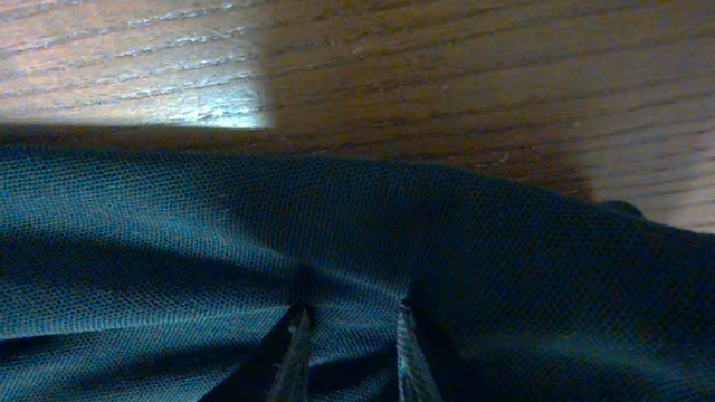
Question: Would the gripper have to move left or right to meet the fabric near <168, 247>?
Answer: Left.

